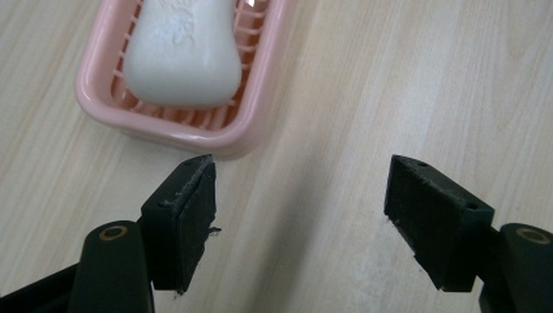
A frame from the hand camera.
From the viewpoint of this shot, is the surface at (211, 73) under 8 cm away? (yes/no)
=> no
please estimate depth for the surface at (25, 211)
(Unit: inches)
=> 6.0 in or so.
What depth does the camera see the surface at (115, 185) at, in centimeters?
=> Close to 15.3 cm.
